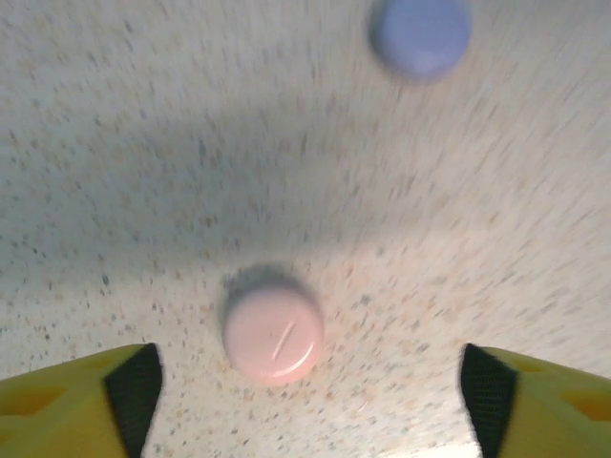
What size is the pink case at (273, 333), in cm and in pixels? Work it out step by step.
Physical size: about 4.8 cm
Endpoints: (273, 284), (273, 385)
Size in the image = 385 - 284 = 101 px
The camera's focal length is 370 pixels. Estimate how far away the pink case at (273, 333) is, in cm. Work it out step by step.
Distance = focal length * physical size / size in the image = 370 * 4.8 / 101 = 17.6 cm
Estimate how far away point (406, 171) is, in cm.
20.0
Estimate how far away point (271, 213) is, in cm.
19.8
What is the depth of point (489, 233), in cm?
19.7
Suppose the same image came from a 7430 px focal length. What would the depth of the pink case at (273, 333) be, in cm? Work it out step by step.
Distance = focal length * physical size / size in the image = 7430 * 4.8 / 101 = 353.1 cm
